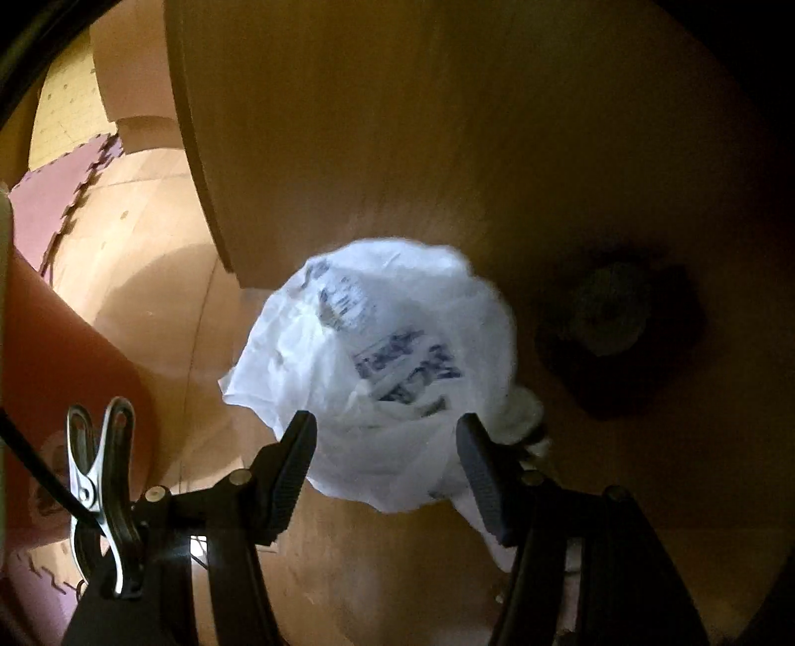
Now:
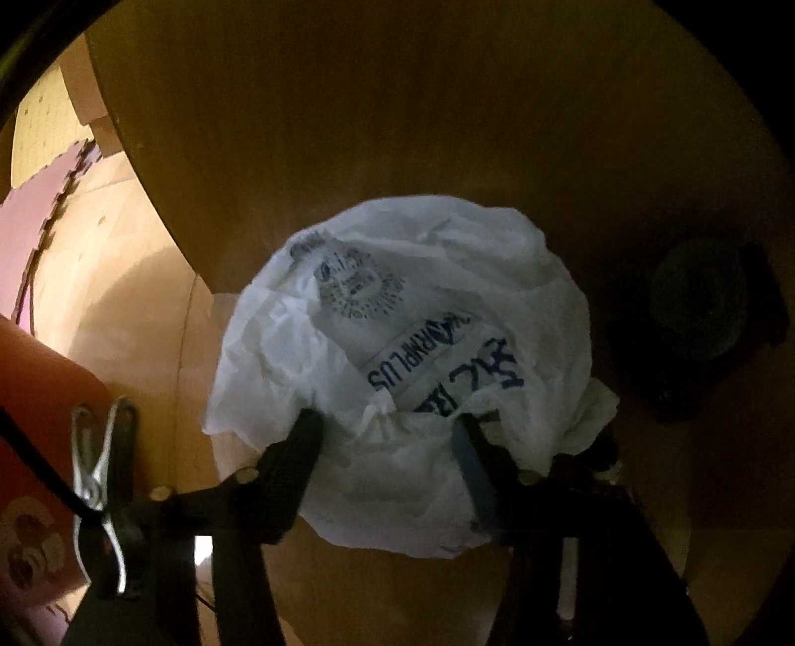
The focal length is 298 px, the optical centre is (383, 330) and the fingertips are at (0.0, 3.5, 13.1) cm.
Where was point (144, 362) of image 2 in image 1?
[161, 345]
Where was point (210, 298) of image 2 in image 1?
[238, 292]
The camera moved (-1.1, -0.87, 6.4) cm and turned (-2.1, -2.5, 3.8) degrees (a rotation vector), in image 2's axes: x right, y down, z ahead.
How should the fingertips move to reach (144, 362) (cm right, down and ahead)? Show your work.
Same point in image 1: (161, 345)
Lens distortion: too large to triangulate
Depth ≈ 21.1 cm
Right of the camera ≈ -22.2 cm
Down from the camera ≈ 3.0 cm
From the fingertips = (right, down, depth) - fingertips = (-22.2, 3.0, 21.1) - (0.0, 3.5, 13.1) = (-22.2, -0.5, 8.0) cm
If I closed now, would that point be between the fingertips? no
